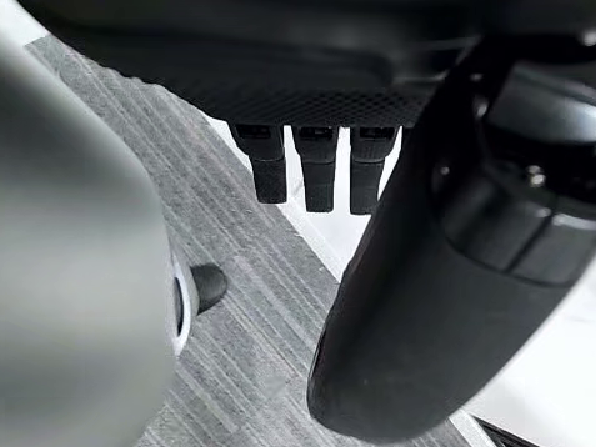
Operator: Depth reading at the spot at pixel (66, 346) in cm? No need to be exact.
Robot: Depth: 13 centimetres.
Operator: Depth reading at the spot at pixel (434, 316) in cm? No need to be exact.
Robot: Depth: 5 centimetres.
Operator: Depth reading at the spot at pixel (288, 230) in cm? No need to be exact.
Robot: Depth: 63 centimetres.
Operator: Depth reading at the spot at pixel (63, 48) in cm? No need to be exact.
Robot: Depth: 62 centimetres.
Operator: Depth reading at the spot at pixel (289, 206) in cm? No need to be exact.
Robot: Depth: 59 centimetres.
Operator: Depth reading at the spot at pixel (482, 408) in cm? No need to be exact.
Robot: Depth: 46 centimetres.
